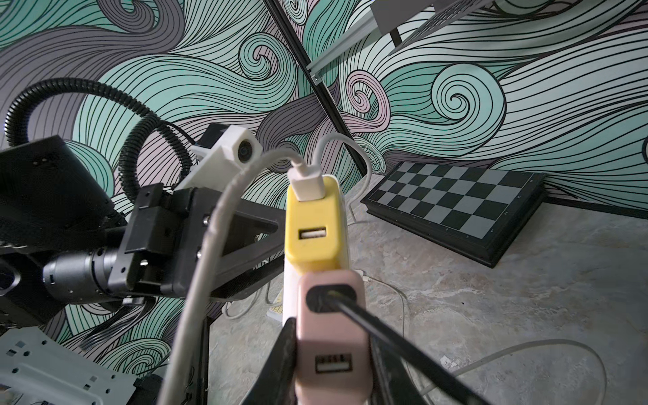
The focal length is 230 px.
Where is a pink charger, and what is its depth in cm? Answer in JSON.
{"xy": [334, 378], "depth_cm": 7.6}
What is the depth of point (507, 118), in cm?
40.5
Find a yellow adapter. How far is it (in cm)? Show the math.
Location: (316, 220)
Edges: (286, 227), (346, 222)
Size in pixels = √((346 − 286)² + (227 − 222)²) = 60 px
Actual size ≈ 2.6 cm
Depth = focal length × actual size ÷ size in pixels = 230 × 2.6 ÷ 60 = 10.0 cm
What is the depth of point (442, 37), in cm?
40.2
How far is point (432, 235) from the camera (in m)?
0.460
